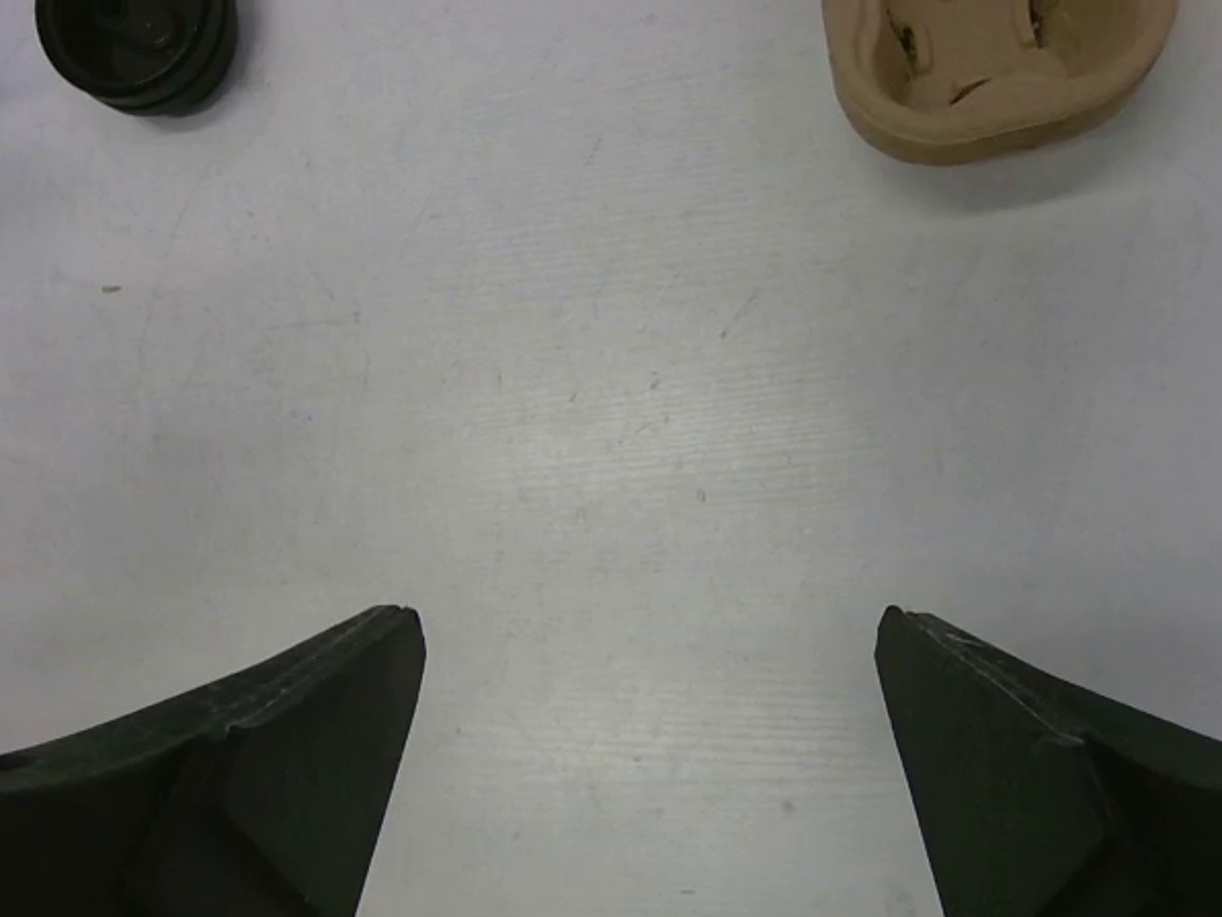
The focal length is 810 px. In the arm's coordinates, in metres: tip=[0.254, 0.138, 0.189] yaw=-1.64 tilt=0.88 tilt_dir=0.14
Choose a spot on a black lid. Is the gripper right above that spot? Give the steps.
Black lid: at (148, 56)
Going straight down, the gripper lands at: (752, 530)
Gap right in the image ≈ -0.296 m
Gap up in the image ≈ 0.226 m
Image right, in the arm's axes = (cos(yaw), sin(yaw)) = (cos(-1.64), sin(-1.64)) = (-0.069, -0.998)
Image up, in the arm's axes = (-sin(yaw), cos(yaw)) = (0.998, -0.069)
Move = gap right · image right + gap up · image up = -0.296 · (-0.069, -0.998) + 0.226 · (0.998, -0.069) = (0.246, 0.280) m
New position = tip + move = (0.254, 0.138) + (0.246, 0.280) = (0.500, 0.418) m
Distance to move = √(0.246² + 0.280²) = 0.373 m
Lined up (within 0.02 m)? 0.373 ≥ 0.02, so no
